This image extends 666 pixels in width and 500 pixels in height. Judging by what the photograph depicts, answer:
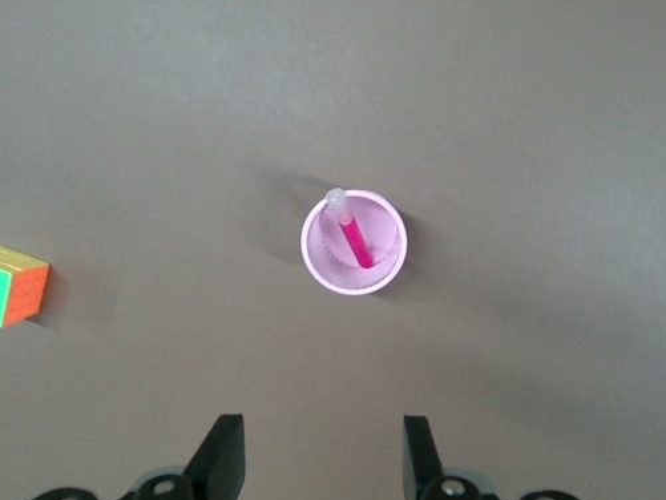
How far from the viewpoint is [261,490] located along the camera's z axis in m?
0.592

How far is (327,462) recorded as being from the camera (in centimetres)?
57.8

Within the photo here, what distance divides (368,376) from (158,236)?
0.271 metres

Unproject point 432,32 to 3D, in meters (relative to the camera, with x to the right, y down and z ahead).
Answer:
(0.096, -0.208, 0.495)

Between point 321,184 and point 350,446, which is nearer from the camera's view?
point 321,184

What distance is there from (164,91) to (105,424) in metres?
0.381

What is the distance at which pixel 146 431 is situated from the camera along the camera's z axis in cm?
59.4

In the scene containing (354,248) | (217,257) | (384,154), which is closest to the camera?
(354,248)

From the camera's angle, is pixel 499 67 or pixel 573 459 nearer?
pixel 499 67

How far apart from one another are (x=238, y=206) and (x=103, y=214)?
0.484 feet

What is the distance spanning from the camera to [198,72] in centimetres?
52.4

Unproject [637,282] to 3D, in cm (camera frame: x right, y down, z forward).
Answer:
(31.3, 3.3, 51.3)

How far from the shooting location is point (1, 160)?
56.0 centimetres

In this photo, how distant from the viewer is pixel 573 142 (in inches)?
19.61

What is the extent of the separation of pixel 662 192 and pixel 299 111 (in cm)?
36.9

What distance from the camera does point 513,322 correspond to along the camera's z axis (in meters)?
0.532

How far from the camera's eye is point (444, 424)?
55.7cm

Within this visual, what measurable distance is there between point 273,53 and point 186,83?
3.63 inches

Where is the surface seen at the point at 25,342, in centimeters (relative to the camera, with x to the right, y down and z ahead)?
(-34.8, 10.5, 59.1)

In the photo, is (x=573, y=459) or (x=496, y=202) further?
(x=573, y=459)

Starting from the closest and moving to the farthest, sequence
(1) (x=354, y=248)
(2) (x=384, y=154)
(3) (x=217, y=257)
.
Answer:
(1) (x=354, y=248)
(2) (x=384, y=154)
(3) (x=217, y=257)

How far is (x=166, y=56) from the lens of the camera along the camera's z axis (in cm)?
52.5

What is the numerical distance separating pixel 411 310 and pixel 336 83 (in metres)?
0.243
